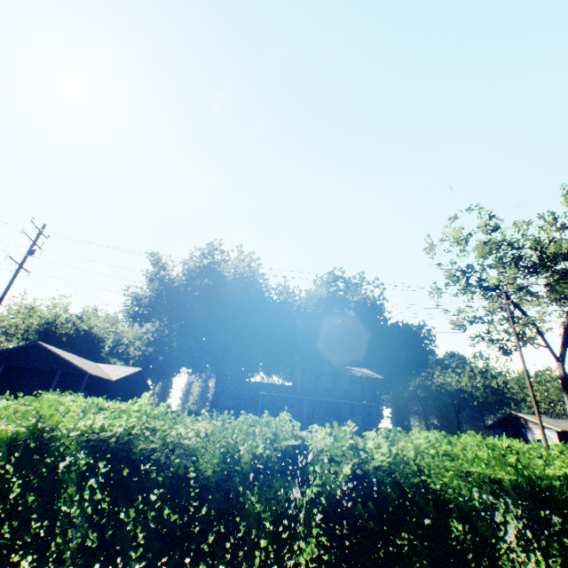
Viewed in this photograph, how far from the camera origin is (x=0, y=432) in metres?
2.38

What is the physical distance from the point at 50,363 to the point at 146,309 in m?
27.5

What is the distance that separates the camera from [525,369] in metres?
17.2

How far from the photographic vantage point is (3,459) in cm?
233

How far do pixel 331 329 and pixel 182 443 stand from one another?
206ft

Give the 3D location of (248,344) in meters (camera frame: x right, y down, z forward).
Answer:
(-6.57, 11.12, 51.94)

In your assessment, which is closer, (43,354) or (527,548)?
(527,548)

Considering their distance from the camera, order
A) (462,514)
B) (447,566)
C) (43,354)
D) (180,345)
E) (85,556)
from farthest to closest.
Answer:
(180,345) > (43,354) > (462,514) > (447,566) > (85,556)

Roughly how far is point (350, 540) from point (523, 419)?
5064 centimetres

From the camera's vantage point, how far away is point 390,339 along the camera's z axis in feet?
194

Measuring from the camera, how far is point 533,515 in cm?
250

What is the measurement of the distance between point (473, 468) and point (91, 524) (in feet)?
11.1

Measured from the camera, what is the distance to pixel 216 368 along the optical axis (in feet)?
192

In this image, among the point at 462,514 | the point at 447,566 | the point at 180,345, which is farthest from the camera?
the point at 180,345

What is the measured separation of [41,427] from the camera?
8.39ft

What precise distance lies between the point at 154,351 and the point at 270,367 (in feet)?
107

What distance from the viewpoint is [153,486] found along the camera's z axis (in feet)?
7.50

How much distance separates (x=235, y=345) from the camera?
57.6 metres

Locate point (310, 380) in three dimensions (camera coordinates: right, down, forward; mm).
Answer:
(3483, 12810, 37781)

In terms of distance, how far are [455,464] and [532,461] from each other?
1.14 m

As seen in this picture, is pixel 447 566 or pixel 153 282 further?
pixel 153 282

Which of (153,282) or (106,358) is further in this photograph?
(106,358)

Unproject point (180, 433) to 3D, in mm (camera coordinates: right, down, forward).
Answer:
(-946, 1368, 2598)
